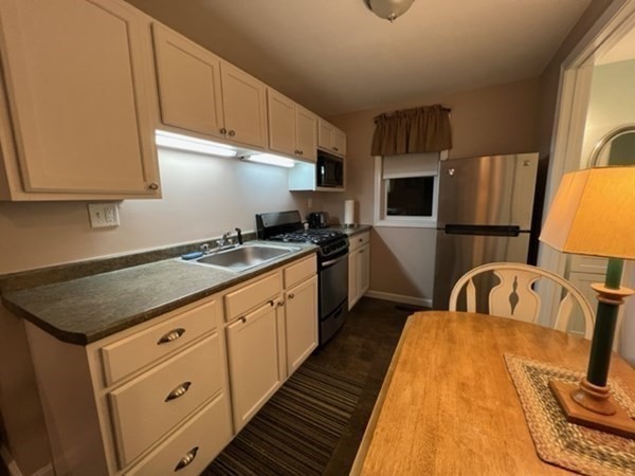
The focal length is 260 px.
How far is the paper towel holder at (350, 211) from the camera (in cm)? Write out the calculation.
Edges: (349, 199), (349, 227)
Real span ≈ 34.8 cm
Span in pixels = 227 - 199 = 28 px
Distance = focal length · real span / span in pixels = 260 · 34.8 / 28 = 323.1 cm
